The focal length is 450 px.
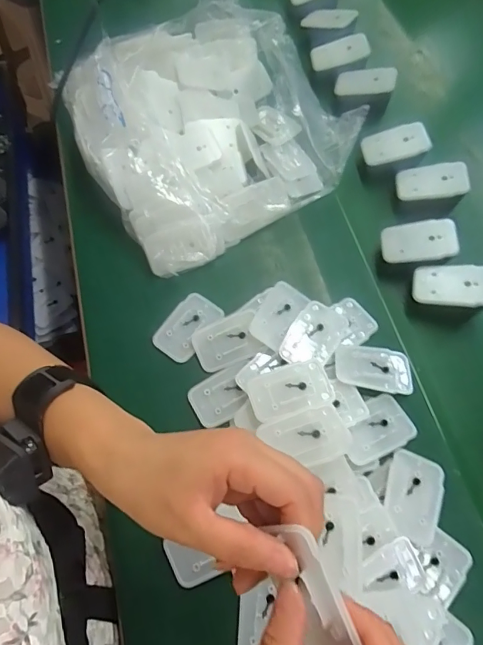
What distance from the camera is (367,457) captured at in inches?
14.92

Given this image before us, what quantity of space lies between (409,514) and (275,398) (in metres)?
0.138

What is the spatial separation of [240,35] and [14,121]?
44.1 centimetres

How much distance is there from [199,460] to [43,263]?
61.1 centimetres

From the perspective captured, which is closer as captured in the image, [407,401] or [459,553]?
[459,553]

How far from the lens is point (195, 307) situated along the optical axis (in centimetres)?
44.7

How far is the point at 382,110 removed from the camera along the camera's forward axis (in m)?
0.571

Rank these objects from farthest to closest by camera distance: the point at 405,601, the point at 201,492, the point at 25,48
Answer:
the point at 25,48 > the point at 405,601 > the point at 201,492

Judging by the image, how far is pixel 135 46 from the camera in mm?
507

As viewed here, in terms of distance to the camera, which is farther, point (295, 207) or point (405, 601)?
point (295, 207)

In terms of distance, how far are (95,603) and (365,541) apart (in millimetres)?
214

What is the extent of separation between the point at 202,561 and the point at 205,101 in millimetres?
482

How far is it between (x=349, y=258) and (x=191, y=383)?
0.712ft

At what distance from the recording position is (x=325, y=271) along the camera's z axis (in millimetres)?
488

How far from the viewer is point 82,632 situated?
32.0 centimetres

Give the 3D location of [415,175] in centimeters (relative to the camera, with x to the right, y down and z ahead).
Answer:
(18.5, -15.7, 49.2)

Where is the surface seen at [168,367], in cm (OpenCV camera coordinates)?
(-7.1, 4.3, 42.5)

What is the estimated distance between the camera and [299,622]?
209 mm

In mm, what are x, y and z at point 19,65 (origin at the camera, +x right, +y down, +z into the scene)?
(-679, -785, 1335)

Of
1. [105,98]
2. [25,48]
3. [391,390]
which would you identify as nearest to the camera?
[391,390]

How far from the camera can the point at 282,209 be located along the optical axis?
1.559 feet

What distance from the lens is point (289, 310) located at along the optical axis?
1.437 feet

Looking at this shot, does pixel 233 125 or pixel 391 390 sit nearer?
pixel 391 390
